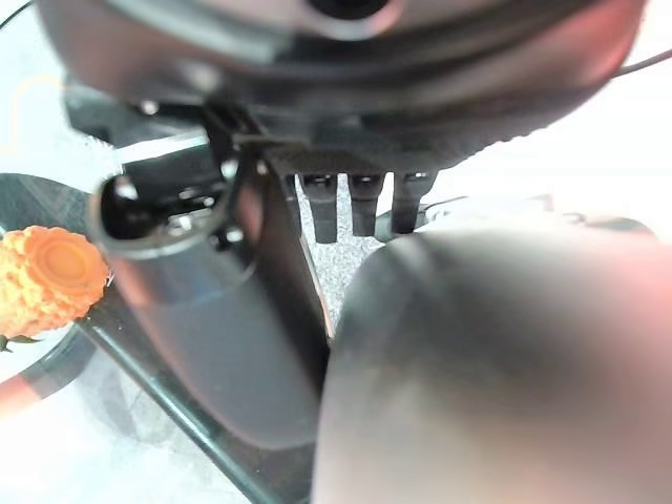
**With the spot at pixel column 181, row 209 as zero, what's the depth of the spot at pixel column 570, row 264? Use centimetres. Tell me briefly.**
Around 2.9 cm, I think.

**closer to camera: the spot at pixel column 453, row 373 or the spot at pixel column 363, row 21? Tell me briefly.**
the spot at pixel column 363, row 21

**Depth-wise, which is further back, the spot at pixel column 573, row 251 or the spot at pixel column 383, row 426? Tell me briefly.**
The more distant is the spot at pixel column 573, row 251.

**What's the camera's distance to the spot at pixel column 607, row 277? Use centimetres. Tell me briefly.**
I'd estimate 7.8 cm.

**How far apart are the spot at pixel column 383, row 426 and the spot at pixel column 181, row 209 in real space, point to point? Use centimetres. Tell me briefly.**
Around 5.8 cm, point to point.

